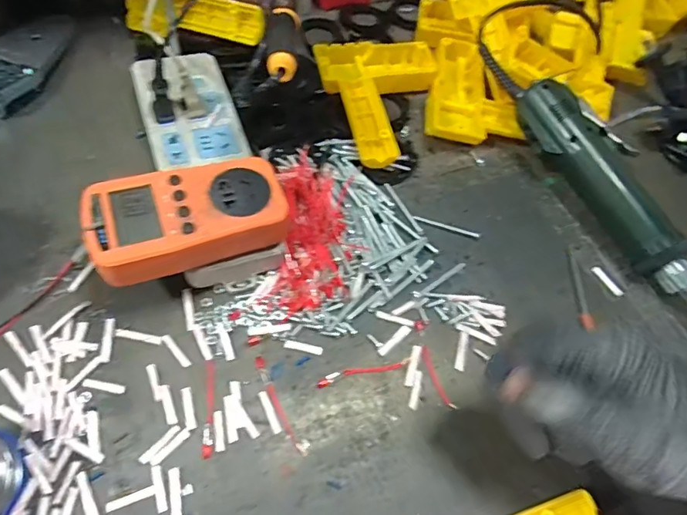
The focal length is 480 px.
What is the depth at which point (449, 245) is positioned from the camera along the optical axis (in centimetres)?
40.6

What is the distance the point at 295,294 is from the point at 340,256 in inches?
1.87

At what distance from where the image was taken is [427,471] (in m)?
0.324

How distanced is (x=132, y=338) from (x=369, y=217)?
0.205 meters

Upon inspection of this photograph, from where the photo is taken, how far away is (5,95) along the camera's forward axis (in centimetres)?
40.4

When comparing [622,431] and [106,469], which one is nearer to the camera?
[622,431]

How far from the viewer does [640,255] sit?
1.328ft

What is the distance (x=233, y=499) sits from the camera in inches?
11.71

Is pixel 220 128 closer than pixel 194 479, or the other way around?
pixel 194 479

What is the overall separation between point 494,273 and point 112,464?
314 millimetres

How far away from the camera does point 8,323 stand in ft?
1.086

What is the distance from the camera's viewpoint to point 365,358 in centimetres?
35.1

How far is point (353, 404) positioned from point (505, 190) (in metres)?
0.237

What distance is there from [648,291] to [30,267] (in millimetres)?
497

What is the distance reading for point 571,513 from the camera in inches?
11.04

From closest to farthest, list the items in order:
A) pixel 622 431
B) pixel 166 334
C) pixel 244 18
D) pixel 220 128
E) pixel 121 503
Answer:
pixel 622 431 → pixel 121 503 → pixel 166 334 → pixel 220 128 → pixel 244 18

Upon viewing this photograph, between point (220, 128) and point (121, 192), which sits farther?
point (220, 128)

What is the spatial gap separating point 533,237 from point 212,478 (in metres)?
0.315

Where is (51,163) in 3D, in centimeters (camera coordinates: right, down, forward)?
(-25.8, -8.3, 40.8)

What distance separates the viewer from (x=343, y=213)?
0.399 m

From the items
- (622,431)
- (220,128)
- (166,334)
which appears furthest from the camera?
(220,128)

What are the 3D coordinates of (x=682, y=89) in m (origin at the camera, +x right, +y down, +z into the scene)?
(0.346, -0.171, 0.509)

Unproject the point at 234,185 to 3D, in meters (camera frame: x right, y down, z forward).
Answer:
(-0.075, -0.050, 0.326)
